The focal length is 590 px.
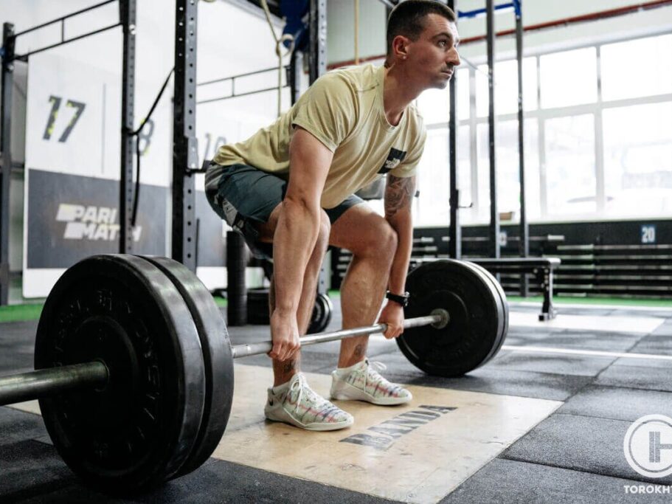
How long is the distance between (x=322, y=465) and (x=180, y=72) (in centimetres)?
159

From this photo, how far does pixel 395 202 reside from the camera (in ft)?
5.98

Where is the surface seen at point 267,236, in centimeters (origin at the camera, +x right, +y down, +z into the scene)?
(-19, -4, 161)

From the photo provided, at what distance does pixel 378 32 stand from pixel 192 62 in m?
6.56

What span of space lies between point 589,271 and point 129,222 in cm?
525

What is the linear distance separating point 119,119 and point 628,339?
16.9 feet

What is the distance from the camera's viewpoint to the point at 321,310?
11.2 ft

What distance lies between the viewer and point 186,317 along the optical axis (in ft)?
3.21

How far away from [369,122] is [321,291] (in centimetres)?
200

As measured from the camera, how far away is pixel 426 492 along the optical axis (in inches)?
41.8

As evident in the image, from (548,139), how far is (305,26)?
198 inches

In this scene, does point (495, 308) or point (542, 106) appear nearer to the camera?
point (495, 308)

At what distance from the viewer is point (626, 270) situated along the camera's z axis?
681 cm

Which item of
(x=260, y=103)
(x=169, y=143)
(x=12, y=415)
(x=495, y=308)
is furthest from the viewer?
(x=260, y=103)

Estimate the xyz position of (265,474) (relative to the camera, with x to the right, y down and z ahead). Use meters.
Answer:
(-0.14, 0.44, 1.17)

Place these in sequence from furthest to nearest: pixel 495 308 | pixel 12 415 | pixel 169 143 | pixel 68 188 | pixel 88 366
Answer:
pixel 169 143
pixel 68 188
pixel 495 308
pixel 12 415
pixel 88 366

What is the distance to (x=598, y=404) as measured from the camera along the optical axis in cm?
176

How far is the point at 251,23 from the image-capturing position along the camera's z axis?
7.91 m

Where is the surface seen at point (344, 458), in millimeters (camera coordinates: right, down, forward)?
(17, 440, 1259)

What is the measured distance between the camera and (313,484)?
111 cm

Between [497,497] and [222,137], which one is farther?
[222,137]

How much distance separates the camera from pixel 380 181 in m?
2.27

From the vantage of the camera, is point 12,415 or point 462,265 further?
point 462,265
